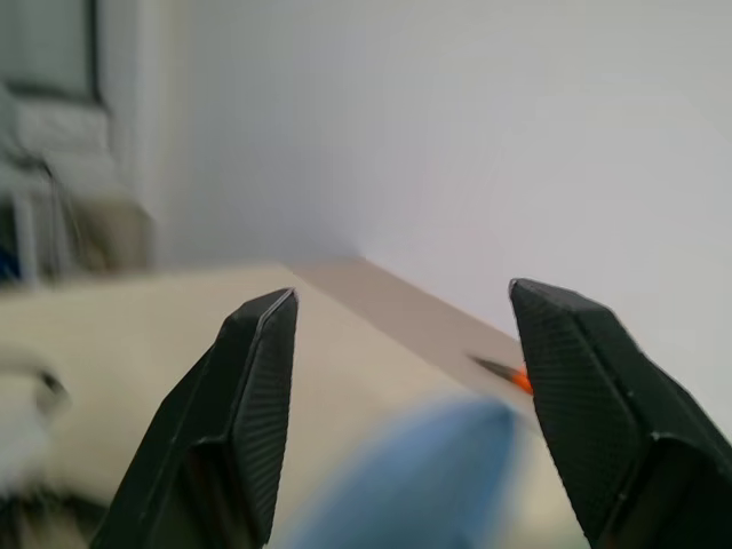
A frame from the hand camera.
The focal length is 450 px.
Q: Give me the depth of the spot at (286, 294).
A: Around 3.6 inches.
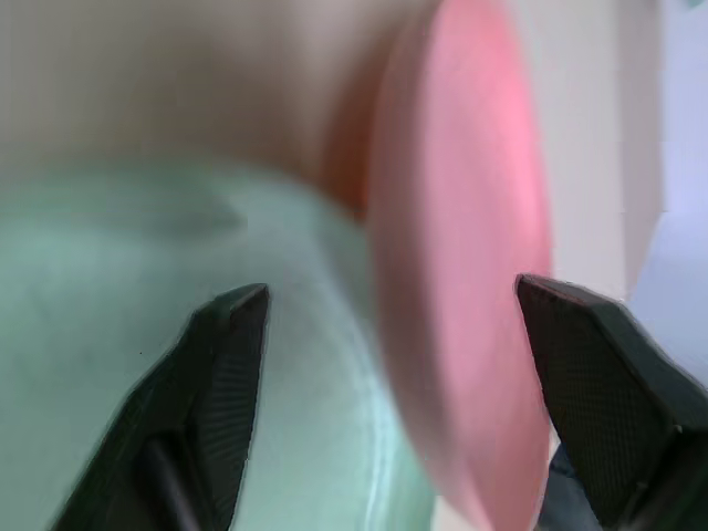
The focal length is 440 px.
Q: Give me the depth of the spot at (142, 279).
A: Around 4.3 inches.
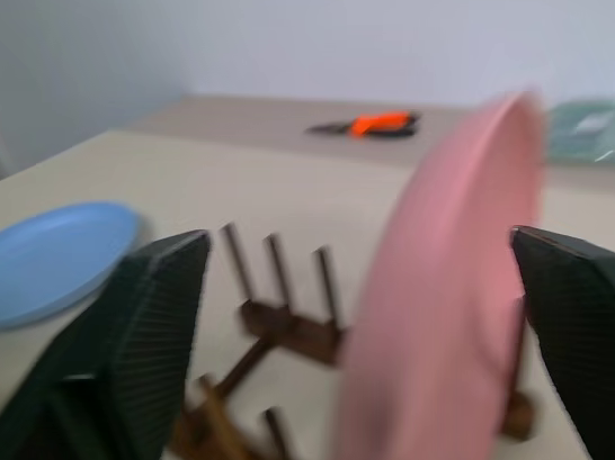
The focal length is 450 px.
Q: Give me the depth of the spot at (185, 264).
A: Around 3.4 inches.
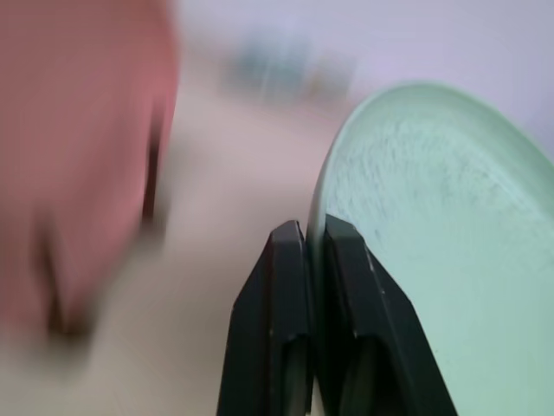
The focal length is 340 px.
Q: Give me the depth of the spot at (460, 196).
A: Around 6.5 inches.
